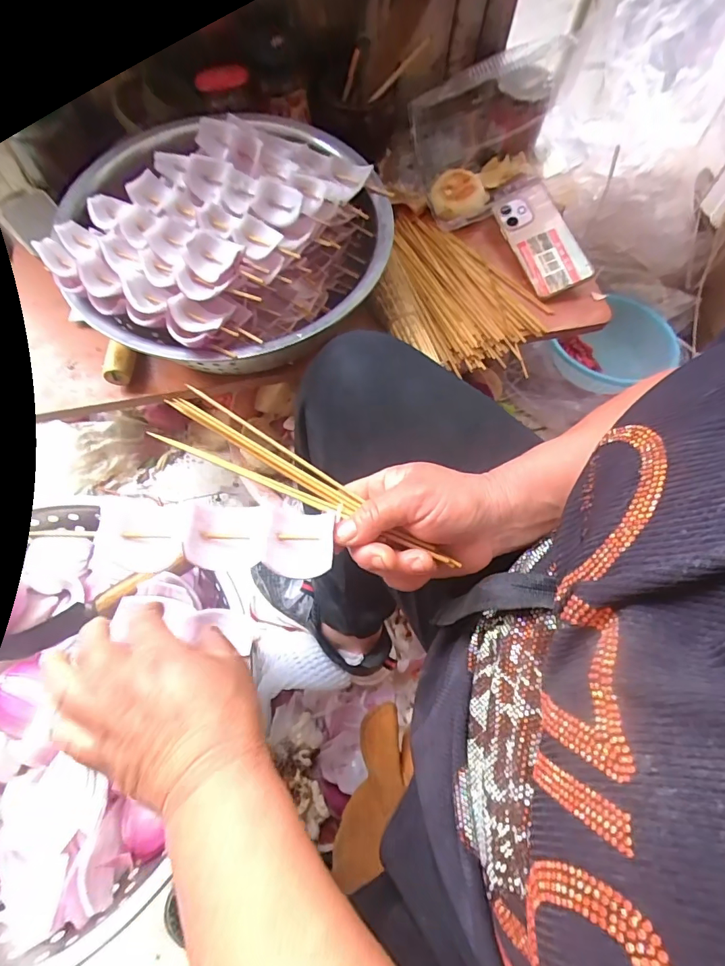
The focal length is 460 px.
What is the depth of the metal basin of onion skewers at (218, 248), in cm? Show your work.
Edge pixels: (33, 244), (393, 244)
True size across the line of sight ≈ 40.9 cm
Size in the image = 393 - 33 = 360 px
Distance from the camera = focal length · true size / size in the image = 460 · 40.9 / 360 = 52.3 cm
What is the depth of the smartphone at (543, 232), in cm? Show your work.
Edge pixels: (511, 191), (568, 290)
True size across the line of sight ≈ 15.8 cm
Size in the image = √((568 - 511)² + (290 - 191)²) = 114 px
Distance from the camera = focal length · true size / size in the image = 460 · 15.8 / 114 = 63.8 cm
